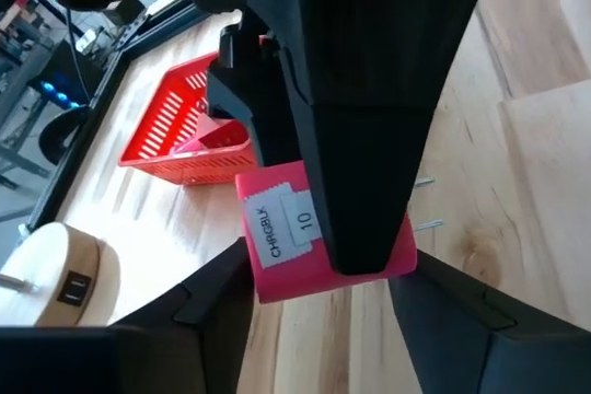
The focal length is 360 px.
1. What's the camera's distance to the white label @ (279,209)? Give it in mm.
approx. 78 mm
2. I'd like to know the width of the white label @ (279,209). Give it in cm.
approx. 1.5 cm
